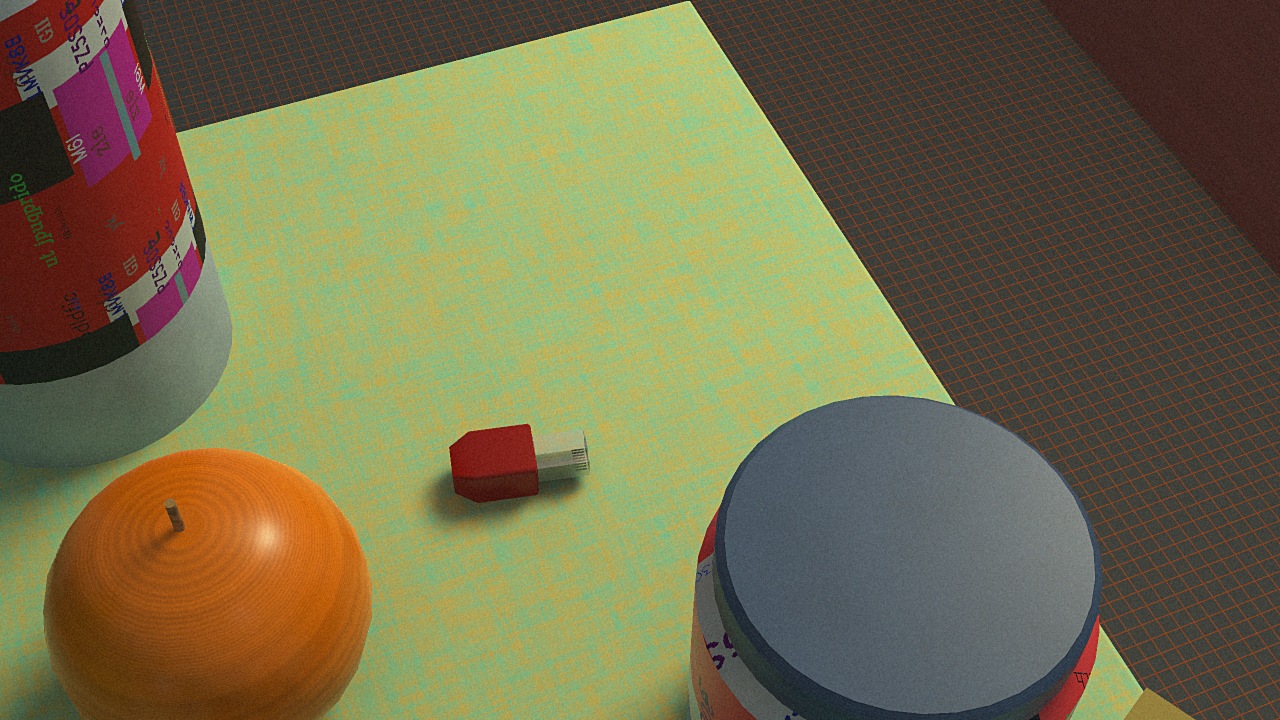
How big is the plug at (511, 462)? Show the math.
Physical span ~ 3.8 cm
Opposite edges: (452, 470), (587, 452)
Apparent span = sqrt((587 - 452)**2 + (470 - 452)**2) = 136 px
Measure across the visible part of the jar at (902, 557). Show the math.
Physical span ~ 8.5 cm
Opposite edges: (698, 557), (1100, 557)
Apparent span = 1100 - 698 = 402 px
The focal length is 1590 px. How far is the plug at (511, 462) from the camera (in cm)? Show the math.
Depth = focal length * physical span / apparent span = 1590 * 3.8 / 136 = 44.4 cm
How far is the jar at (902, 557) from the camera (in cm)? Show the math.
Depth = focal length * physical span / apparent span = 1590 * 8.5 / 402 = 33.6 cm
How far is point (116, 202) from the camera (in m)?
0.40
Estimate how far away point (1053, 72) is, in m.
1.92
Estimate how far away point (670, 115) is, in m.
0.55
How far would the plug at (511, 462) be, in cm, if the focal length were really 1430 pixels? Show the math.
Depth = focal length * physical span / apparent span = 1430 * 3.8 / 136 = 40.0 cm
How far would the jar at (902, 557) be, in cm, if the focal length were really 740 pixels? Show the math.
Depth = focal length * physical span / apparent span = 740 * 8.5 / 402 = 15.6 cm
